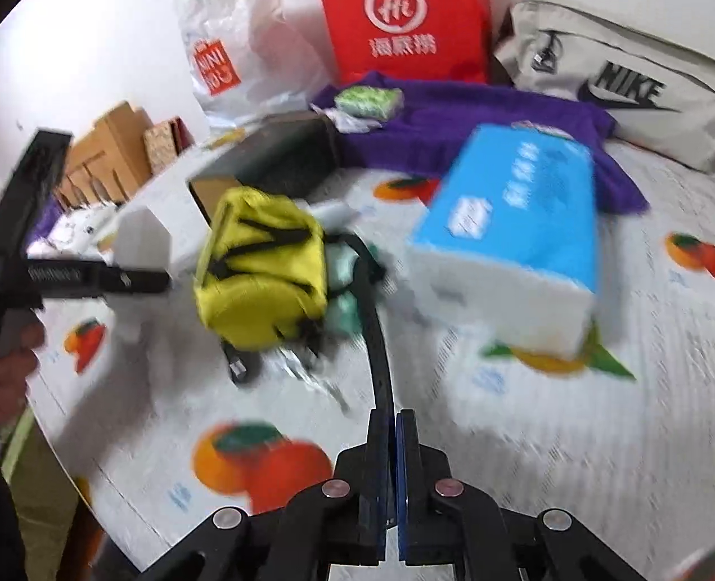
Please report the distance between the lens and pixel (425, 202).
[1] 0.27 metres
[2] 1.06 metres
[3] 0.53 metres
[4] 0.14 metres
1
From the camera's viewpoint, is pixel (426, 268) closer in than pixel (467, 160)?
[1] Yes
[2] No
1
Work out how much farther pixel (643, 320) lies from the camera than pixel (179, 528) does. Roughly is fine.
0.02 metres.
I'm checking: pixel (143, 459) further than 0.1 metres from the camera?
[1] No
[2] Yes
2
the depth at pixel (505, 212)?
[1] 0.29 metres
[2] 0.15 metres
2
